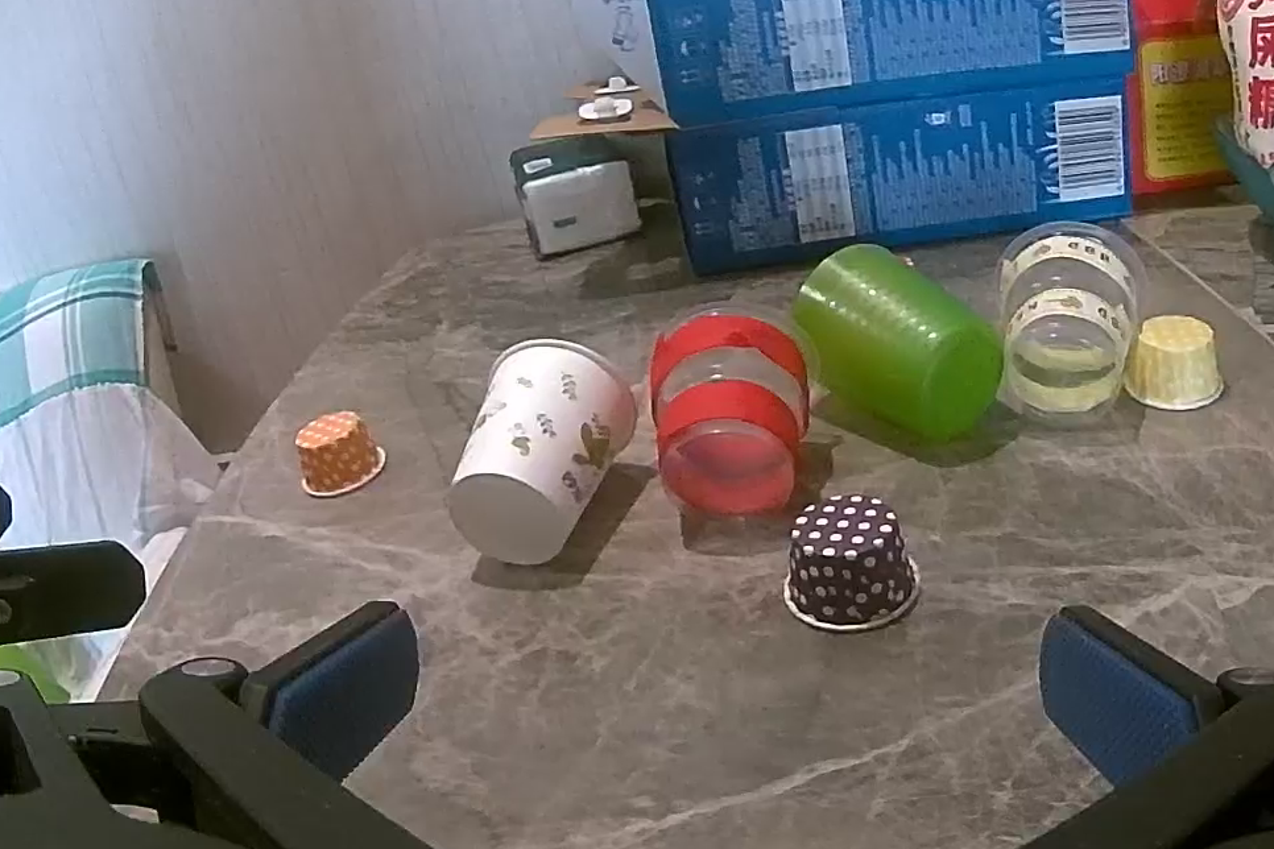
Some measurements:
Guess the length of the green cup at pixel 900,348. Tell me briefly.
Around 0.10 meters, longest side.
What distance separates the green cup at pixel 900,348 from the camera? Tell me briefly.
0.41 meters, roughly.
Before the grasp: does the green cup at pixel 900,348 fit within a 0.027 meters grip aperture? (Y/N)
N
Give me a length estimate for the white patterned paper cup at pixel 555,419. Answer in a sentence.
It measures roughly 0.10 meters.
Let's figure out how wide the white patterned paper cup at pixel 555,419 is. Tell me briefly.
Best guess: 0.06 meters.
